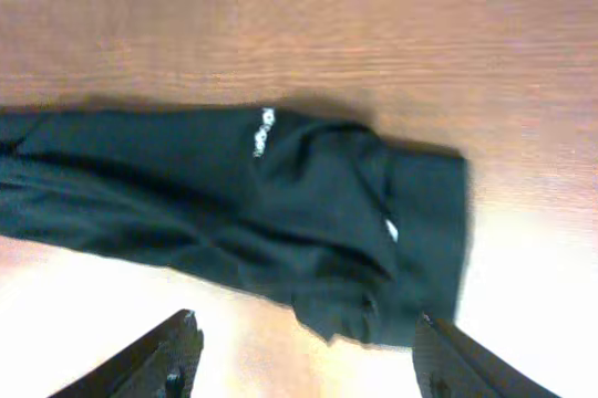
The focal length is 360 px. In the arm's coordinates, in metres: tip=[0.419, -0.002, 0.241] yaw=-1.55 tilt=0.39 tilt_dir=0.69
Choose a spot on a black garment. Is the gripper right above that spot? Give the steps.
Black garment: pixel (152, 188)
Going straight down, the gripper lands at: (367, 211)
Error right in the image: about -0.221 m
Error up in the image: about 0.008 m
Image right, in the arm's axes = (cos(yaw), sin(yaw)) = (cos(-1.55), sin(-1.55)) = (0.021, -1.000)
Image up, in the arm's axes = (-sin(yaw), cos(yaw)) = (1.000, 0.021)
Move = error right * image right + error up * image up = -0.221 * (0.021, -1.000) + 0.008 * (1.000, 0.021) = (0.003, 0.221) m
Target = tip + move = (0.419, -0.002) + (0.003, 0.221) = (0.422, 0.219) m
Distance to move = sqrt(0.003^2 + 0.221^2) = 0.221 m
Lined up (within 0.02 m)? 0.221 >= 0.02, so no
